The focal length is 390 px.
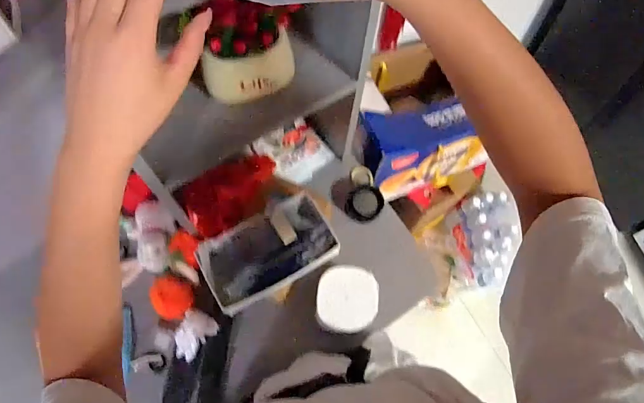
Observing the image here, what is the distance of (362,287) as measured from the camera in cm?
52.7

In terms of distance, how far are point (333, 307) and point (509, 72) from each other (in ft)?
1.29

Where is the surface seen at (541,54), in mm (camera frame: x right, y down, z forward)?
(1050, -663, 1516)

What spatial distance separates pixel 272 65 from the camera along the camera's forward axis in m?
0.46

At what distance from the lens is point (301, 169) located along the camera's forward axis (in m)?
0.70

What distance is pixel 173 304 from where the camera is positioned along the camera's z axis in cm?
59.6

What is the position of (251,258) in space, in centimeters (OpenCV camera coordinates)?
(-9.5, 7.7, 51.8)

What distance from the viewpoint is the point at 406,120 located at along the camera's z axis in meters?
0.80

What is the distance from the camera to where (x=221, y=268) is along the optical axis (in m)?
0.51

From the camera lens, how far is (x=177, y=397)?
55.1cm

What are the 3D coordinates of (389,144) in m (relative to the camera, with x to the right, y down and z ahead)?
(0.140, -0.117, 0.793)

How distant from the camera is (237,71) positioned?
443 millimetres

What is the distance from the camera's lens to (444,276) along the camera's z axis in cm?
136.7
